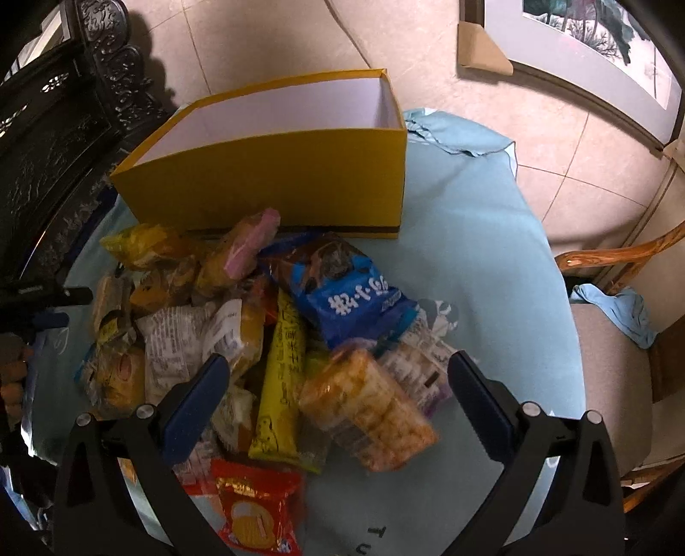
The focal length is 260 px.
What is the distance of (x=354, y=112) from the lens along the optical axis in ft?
1.137

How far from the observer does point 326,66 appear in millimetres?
352

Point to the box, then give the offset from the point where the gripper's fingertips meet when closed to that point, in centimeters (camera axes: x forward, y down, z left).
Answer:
(273, 179), offset (8.1, -12.3, 5.8)

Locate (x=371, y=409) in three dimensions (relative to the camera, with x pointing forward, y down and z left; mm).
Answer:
(131, 70, -17)

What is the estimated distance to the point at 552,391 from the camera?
6.03 inches

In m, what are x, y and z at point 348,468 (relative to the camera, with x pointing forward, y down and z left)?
(0.151, 0.131, -0.006)

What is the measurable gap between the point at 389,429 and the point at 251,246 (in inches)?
6.38

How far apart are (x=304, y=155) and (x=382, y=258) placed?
0.118m

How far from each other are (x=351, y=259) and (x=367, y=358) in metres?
0.098

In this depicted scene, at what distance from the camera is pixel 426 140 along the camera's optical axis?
0.366 metres

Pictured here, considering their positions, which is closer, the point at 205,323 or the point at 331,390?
the point at 331,390

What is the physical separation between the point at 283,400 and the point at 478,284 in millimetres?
191

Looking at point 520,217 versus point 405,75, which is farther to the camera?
point 405,75

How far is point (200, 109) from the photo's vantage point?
341 mm

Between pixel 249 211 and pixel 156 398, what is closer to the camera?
pixel 156 398

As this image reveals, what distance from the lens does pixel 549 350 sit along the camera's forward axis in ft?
0.565

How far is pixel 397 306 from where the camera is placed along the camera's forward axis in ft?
0.671

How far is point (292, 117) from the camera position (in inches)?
14.25
